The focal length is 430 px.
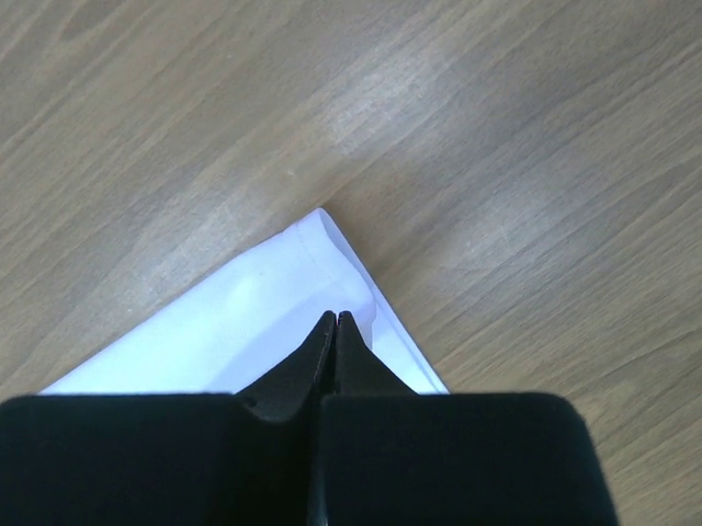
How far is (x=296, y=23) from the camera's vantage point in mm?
178

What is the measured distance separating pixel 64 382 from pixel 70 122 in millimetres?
126

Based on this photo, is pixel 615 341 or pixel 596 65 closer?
pixel 596 65

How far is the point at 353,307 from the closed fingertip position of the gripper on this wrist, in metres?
0.050

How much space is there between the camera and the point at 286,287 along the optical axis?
0.203 metres

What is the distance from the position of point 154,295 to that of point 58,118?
0.088 metres

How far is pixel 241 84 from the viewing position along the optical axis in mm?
184

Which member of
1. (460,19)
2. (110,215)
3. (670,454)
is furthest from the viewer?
(670,454)

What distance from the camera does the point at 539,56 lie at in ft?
0.586

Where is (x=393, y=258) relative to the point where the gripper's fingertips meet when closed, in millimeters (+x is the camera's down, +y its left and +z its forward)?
(-23, -24, 50)

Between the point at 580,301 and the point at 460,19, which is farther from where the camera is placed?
the point at 580,301

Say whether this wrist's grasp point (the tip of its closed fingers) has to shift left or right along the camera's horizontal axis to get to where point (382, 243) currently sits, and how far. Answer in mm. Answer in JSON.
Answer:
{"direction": "right", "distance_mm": 19}

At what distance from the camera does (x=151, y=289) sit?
205 millimetres

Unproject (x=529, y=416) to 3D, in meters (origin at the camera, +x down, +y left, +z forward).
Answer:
(0.012, -0.014, 0.033)

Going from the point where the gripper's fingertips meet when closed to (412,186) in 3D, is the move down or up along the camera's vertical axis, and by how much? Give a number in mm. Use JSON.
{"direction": "up", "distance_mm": 55}

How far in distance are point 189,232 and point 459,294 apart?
0.129m

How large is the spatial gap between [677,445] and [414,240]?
0.173 metres

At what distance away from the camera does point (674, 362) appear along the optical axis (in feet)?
0.680

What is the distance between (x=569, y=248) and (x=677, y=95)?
7.6 cm

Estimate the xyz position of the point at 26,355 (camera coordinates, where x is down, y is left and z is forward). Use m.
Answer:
(0.045, 0.164, 0.214)

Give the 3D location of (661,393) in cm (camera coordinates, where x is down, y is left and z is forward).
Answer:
(6.4, -15.3, 21.1)

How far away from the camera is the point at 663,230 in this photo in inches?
7.61

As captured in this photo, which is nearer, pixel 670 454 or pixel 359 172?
pixel 359 172

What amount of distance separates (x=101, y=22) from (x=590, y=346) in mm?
264

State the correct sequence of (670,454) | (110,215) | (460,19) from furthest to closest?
1. (670,454)
2. (110,215)
3. (460,19)

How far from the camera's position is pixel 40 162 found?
7.58 inches

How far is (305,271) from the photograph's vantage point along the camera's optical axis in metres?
0.201
